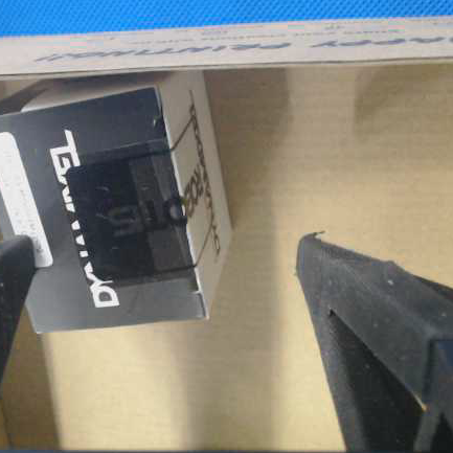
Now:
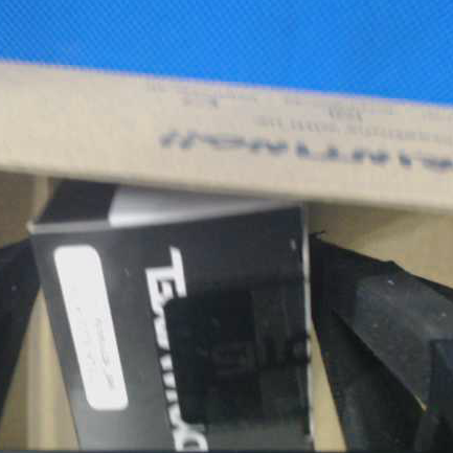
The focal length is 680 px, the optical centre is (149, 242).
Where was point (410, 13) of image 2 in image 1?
out of view
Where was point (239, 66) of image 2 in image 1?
[131, 1]
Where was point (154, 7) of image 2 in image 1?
out of view
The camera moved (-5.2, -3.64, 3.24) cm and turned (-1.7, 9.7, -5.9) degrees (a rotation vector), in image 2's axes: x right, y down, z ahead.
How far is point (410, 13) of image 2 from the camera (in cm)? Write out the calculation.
In image 1: out of view, so can't triangulate
Depth by eye ~ 15.1 cm
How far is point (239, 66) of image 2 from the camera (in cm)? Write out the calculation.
In image 1: (131, 1)
Lens distortion: small
Corrected for the turn = (131, 1) rotated by (1.7, -9.7, 5.9) degrees = (40, -33)
Parallax in x = 40 - 239 = -199 px
Pixels from centre = 40 - 149 = -109 px
Depth = (focal length * move right - pixels from centre * move ahead) / parallax = (680 * (-5.2) - (-109) * 3.24) / (-199) = (-3536 - (-353.16)) / (-199) = -3182.84 / (-199) = 16.0 cm
